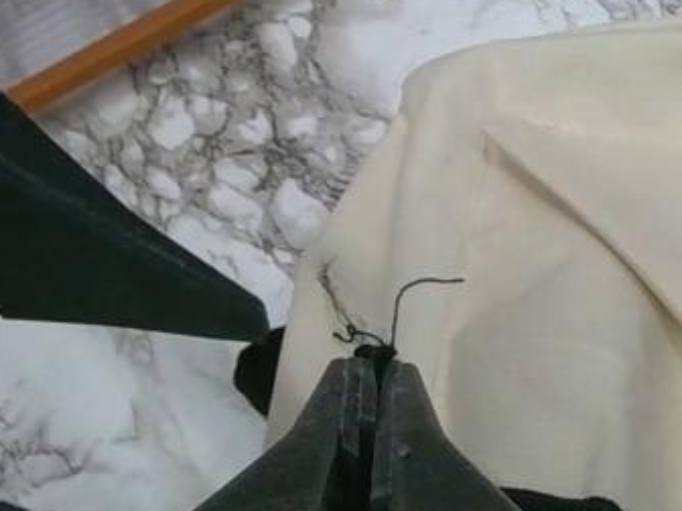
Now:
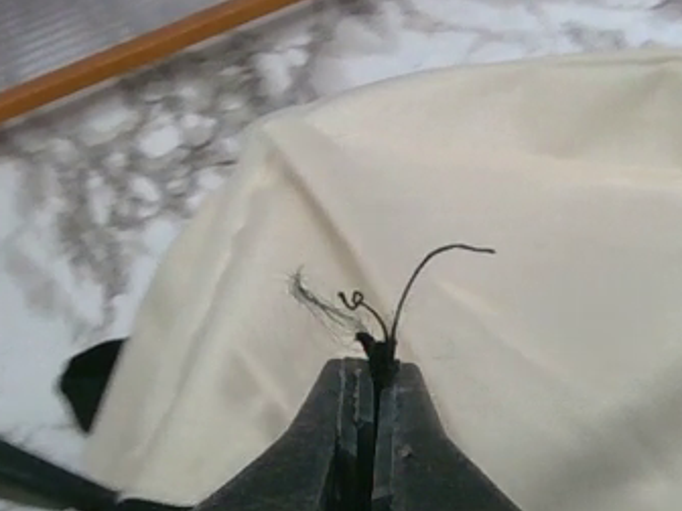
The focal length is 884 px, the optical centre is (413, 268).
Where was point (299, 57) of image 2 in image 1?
[303, 27]
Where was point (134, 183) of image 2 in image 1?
[154, 178]
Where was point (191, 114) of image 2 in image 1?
[201, 98]
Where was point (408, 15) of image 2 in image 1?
out of view
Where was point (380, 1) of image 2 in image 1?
out of view
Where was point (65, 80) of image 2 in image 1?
[72, 73]
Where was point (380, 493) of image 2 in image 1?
on the gripper
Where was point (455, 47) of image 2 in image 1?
[464, 8]
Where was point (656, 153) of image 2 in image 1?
[677, 174]
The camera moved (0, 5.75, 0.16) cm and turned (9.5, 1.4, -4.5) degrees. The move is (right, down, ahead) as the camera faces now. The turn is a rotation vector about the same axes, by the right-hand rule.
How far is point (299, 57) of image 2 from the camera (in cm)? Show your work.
Match in image 1: (303, 27)
Lens distortion: small
Corrected for the turn = (303, 27) rotated by (-9.5, -1.4, 4.5) degrees = (298, 170)
Parallax in y = 170 − 57 = 113 px
Pixels from centre = 170 − 268 = -98 px
Depth = (focal length × move down − pixels from centre × move ahead) ÷ parallax = (884 × 5.75 − (-98) × 0.16) ÷ 113 = (5083 − (-15.68)) ÷ 113 = 5098.68 ÷ 113 = 45.1 cm
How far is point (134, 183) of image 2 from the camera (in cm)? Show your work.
Match in image 1: (154, 178)
Lens distortion: small
Corrected for the turn = (154, 178) rotated by (-9.5, -1.4, 4.5) degrees = (134, 304)
Parallax in y = 304 − 183 = 121 px
Pixels from centre = 304 − 268 = 36 px
Depth = (focal length × move down − pixels from centre × move ahead) ÷ parallax = (884 × 5.75 − 36 × 0.16) ÷ 121 = (5083 − 5.76) ÷ 121 = 5077.24 ÷ 121 = 42.0 cm
